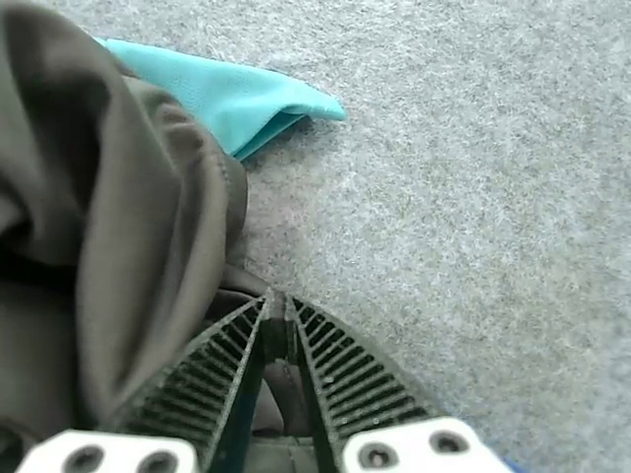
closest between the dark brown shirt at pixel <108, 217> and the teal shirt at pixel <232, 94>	The dark brown shirt
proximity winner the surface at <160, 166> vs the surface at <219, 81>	The surface at <160, 166>
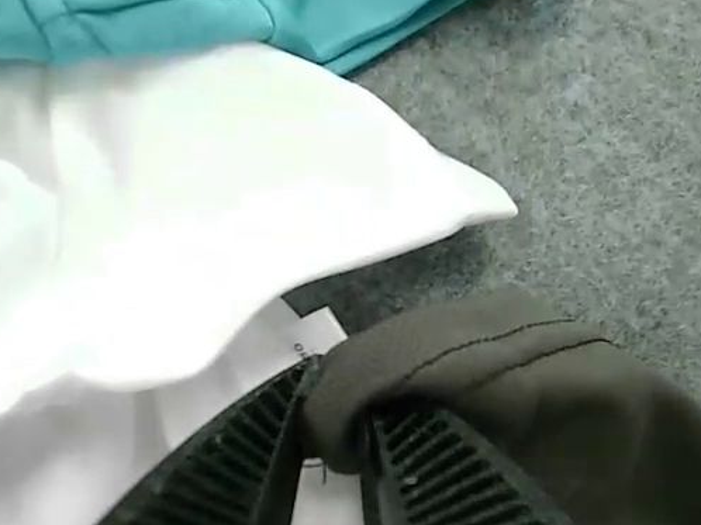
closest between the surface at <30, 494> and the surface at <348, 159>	The surface at <30, 494>
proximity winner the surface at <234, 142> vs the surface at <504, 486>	The surface at <504, 486>
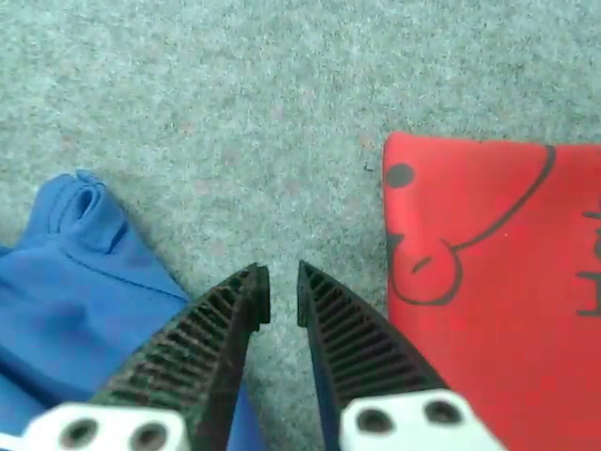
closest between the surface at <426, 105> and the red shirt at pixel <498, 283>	The red shirt at pixel <498, 283>
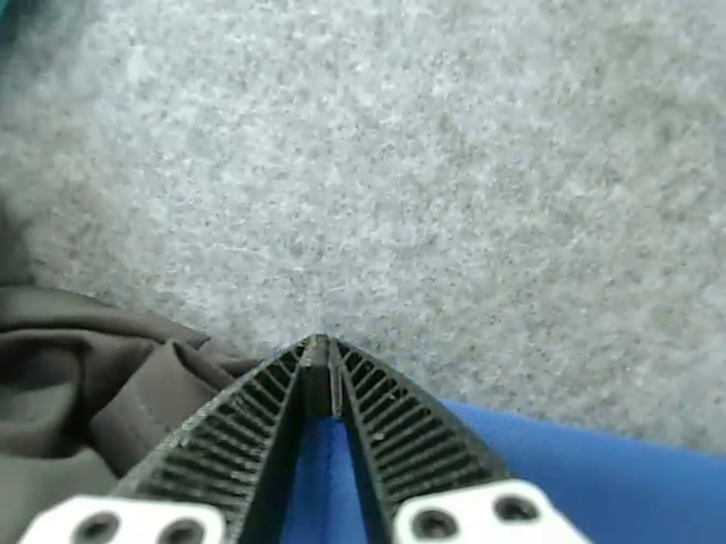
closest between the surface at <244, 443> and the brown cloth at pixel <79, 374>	The surface at <244, 443>
